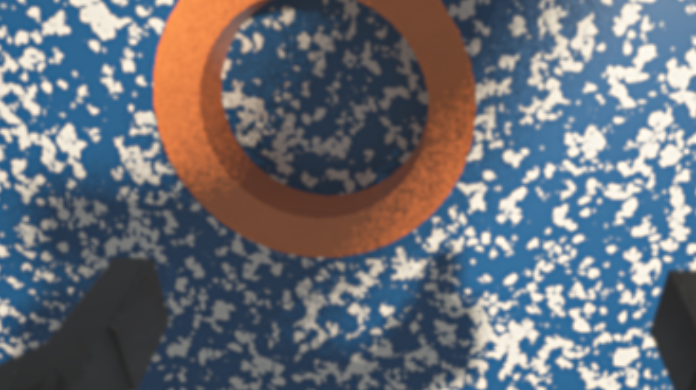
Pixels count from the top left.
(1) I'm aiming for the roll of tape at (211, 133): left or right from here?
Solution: left
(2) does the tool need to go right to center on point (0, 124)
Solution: no
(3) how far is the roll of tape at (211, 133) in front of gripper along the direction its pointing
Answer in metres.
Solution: 0.100 metres
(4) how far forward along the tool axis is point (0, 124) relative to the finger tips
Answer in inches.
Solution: 4.7 inches
